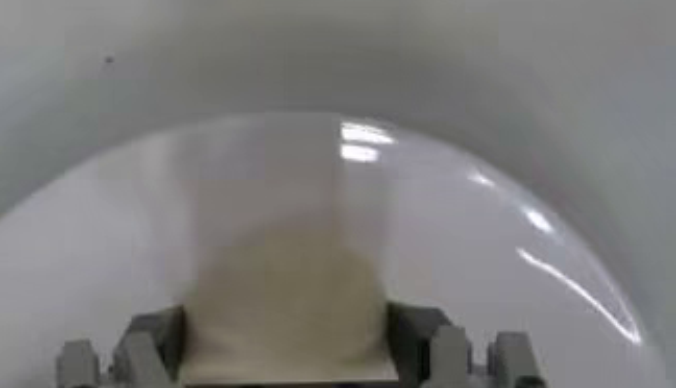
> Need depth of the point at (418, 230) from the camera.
roughly 0.271m
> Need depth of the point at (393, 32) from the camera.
roughly 0.294m
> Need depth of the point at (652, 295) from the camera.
roughly 0.312m
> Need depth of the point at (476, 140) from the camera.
roughly 0.298m
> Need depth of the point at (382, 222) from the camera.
roughly 0.268m
